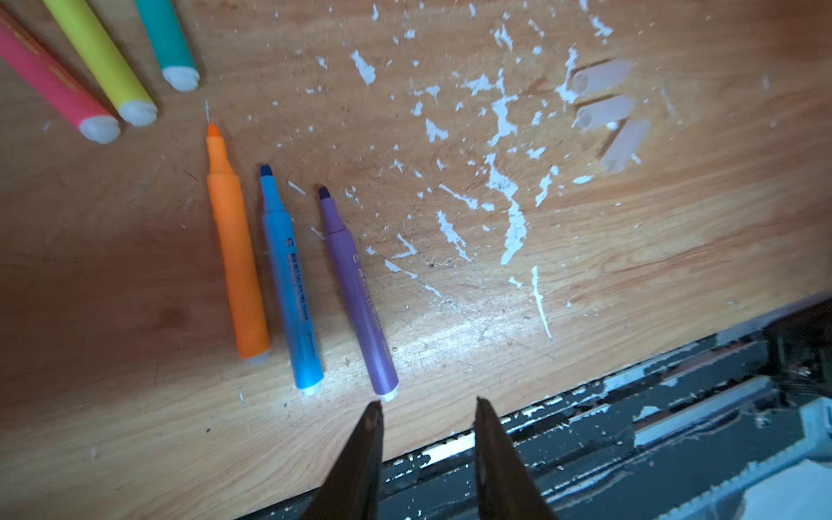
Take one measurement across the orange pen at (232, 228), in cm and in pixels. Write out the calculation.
Physical size ≈ 12.0 cm
Edges: (213, 124), (256, 357)
Apparent size = √((256 - 213)² + (357 - 124)²) = 237 px
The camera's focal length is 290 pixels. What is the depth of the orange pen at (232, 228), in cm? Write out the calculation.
Depth = focal length · physical size / apparent size = 290 · 12.0 / 237 = 14.7 cm
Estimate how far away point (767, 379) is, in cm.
25.7
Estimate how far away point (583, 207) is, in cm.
21.4
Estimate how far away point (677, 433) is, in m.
0.237
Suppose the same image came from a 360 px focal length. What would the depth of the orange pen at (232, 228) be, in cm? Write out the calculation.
Depth = focal length · physical size / apparent size = 360 · 12.0 / 237 = 18.2 cm
